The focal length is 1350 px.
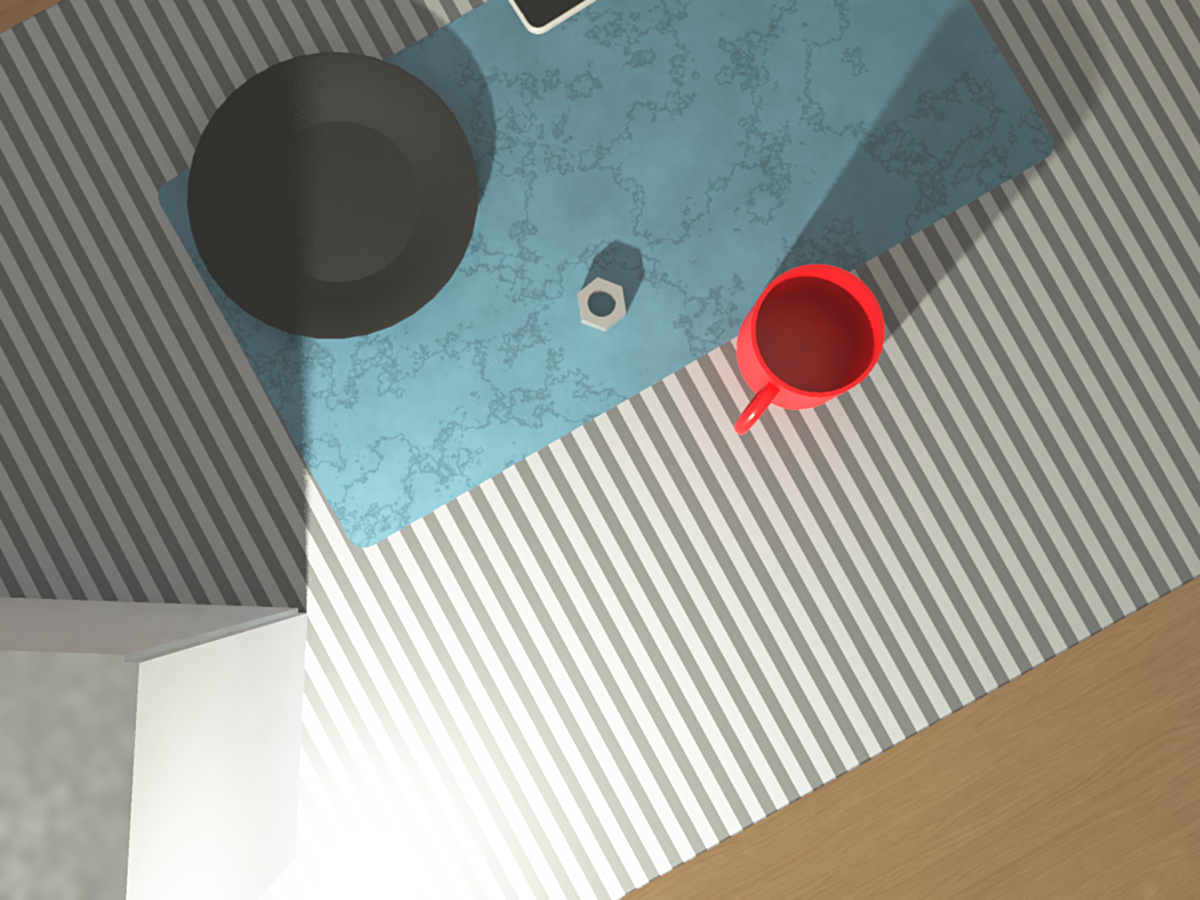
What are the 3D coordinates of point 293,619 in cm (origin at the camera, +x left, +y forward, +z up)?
(20.8, 91.5, -11.5)

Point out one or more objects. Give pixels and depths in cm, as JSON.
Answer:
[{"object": "nut", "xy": [606, 289], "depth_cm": 95.6}, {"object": "plate", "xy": [332, 195], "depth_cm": 97.2}]

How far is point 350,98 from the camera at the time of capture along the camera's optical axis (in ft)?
3.183

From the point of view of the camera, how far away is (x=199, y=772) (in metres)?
0.707

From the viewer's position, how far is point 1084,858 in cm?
187.8

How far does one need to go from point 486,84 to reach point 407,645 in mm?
410

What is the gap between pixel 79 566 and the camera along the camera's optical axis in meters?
0.961

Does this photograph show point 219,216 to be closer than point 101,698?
No

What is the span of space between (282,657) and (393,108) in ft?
1.298

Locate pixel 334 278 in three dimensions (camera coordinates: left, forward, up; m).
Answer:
(0.191, 0.969, 0.123)

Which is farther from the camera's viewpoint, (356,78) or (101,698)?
(356,78)

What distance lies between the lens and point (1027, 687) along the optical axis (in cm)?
189.2

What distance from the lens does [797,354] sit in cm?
96.6

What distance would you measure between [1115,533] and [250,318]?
0.640 m

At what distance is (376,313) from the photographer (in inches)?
37.53

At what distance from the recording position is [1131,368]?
971 mm

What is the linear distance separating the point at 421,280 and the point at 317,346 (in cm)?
9.0
